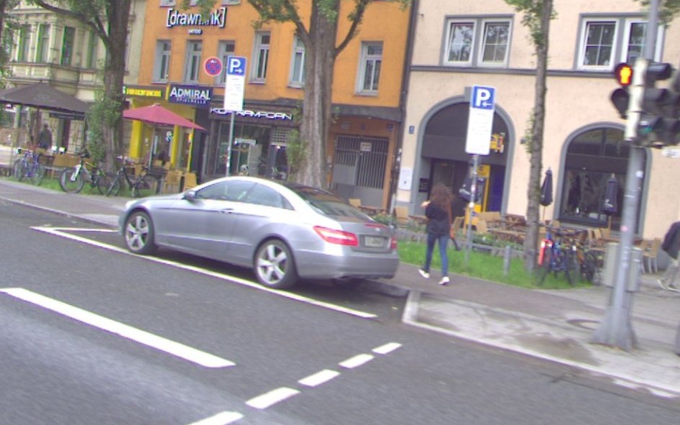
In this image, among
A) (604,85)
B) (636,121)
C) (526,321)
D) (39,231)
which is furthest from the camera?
(604,85)

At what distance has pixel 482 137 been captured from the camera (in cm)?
1266

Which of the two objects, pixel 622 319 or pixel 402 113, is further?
pixel 402 113

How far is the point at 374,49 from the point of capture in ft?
85.6

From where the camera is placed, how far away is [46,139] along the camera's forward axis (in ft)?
106

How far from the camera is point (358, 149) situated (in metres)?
27.6

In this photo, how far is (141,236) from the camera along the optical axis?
11.3 meters

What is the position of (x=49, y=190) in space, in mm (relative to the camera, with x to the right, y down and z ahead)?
(-7689, -596, 20590)

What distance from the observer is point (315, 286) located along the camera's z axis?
33.7 feet

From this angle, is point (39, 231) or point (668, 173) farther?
point (668, 173)

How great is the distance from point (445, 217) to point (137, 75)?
25901 millimetres

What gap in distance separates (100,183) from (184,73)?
38.4ft

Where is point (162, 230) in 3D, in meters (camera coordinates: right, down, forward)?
(-2.55, 0.24, 10.98)

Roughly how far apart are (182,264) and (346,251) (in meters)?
2.75

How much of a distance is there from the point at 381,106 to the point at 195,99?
315 inches

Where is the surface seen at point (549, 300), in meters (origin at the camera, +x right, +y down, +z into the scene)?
(3.15, 1.28, 10.36)

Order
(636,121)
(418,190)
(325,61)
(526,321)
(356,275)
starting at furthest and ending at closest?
1. (418,190)
2. (325,61)
3. (356,275)
4. (526,321)
5. (636,121)

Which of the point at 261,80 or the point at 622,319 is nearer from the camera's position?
the point at 622,319

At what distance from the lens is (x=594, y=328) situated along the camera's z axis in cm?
856

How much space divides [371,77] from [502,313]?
1817cm

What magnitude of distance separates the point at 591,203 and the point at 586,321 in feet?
54.8

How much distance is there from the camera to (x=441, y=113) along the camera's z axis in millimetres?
23341

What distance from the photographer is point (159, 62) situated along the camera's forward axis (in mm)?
33277
